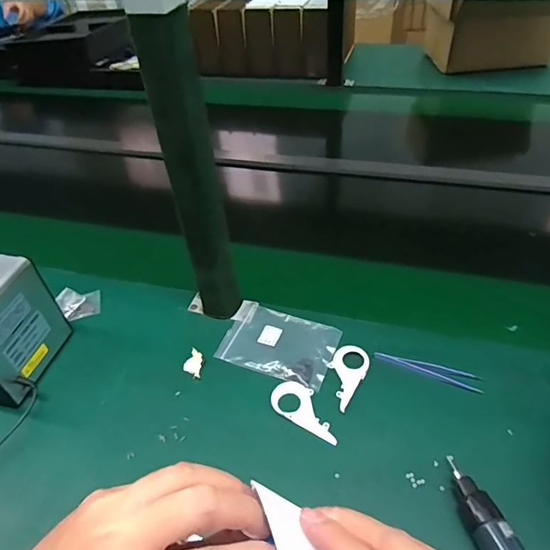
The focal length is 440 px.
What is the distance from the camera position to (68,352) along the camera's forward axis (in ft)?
2.069

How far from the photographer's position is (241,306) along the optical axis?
668 mm

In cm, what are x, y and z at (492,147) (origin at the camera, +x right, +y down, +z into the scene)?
(68.7, -40.3, 139.0)

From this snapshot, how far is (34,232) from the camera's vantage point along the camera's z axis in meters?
0.807

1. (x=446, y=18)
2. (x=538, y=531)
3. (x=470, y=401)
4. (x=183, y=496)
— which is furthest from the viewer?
(x=446, y=18)

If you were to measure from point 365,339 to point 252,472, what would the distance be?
0.227 meters

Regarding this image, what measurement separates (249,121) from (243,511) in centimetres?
128.0

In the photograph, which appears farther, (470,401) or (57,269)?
(57,269)

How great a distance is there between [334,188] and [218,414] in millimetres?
1093

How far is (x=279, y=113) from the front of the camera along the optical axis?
136.7cm

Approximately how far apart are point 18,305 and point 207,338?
240 mm

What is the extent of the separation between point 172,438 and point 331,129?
3.843 ft

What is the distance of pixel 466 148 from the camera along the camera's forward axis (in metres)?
1.415

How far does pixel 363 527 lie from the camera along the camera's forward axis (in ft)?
0.760

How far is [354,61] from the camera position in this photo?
5.128 ft

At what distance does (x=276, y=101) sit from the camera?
1331 millimetres

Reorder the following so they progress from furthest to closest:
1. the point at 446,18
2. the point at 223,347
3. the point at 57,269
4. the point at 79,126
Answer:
the point at 79,126
the point at 446,18
the point at 57,269
the point at 223,347

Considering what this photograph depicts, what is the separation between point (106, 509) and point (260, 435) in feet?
1.001

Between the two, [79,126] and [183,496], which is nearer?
[183,496]

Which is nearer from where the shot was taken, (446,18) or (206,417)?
(206,417)

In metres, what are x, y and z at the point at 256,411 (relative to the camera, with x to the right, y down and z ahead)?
(-0.022, 0.163, 0.531)

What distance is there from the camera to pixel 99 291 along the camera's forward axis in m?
0.707

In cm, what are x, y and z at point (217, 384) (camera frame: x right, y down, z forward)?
(-7.3, 14.0, 56.9)
